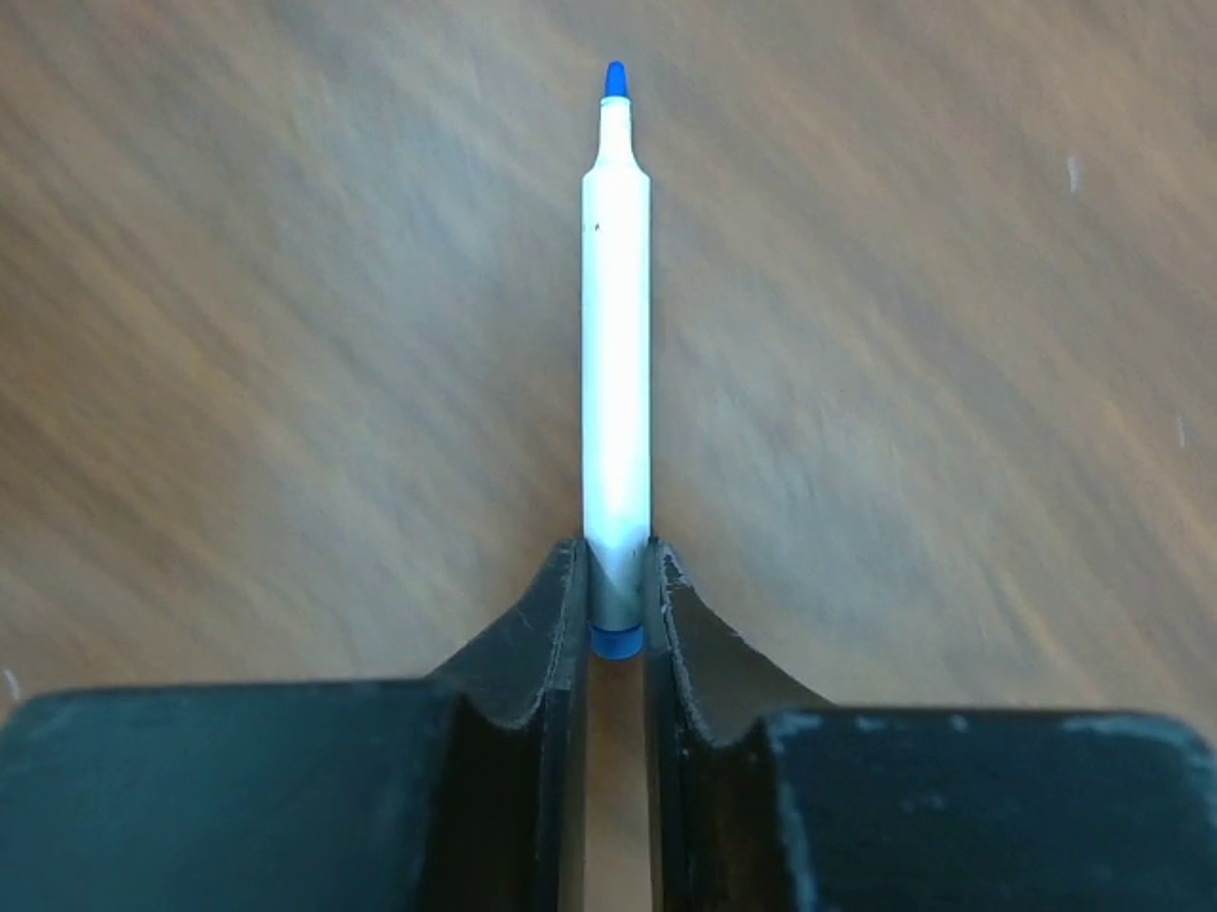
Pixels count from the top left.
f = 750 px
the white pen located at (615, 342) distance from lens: 139 millimeters
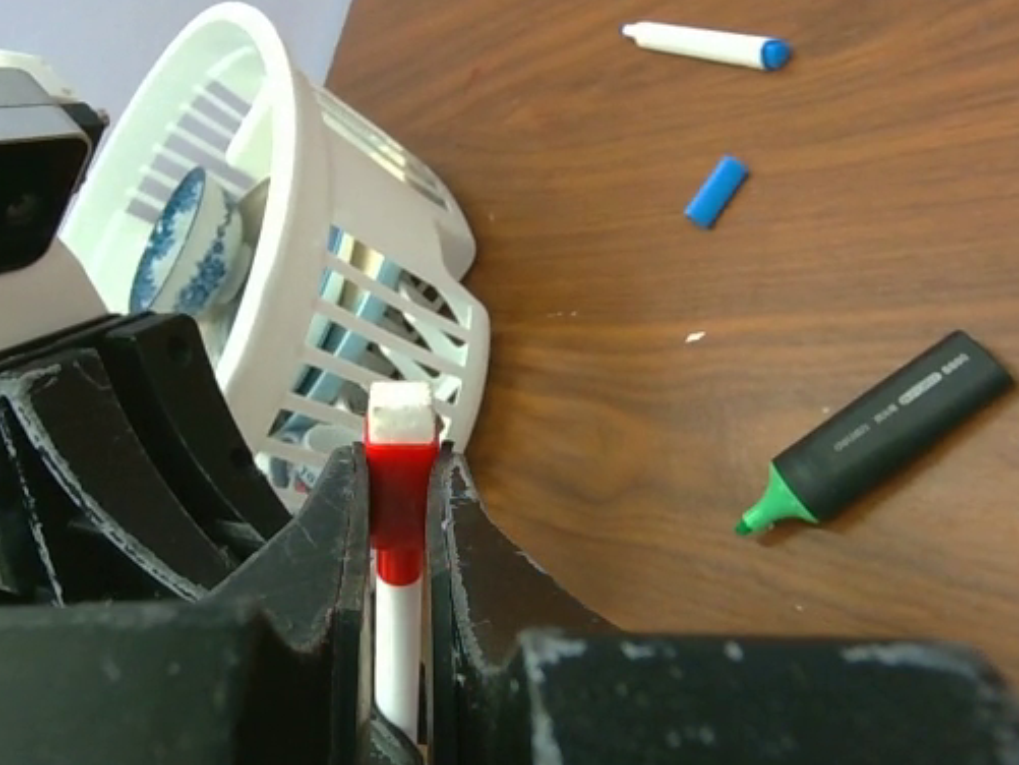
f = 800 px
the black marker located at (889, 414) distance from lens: 258 millimeters
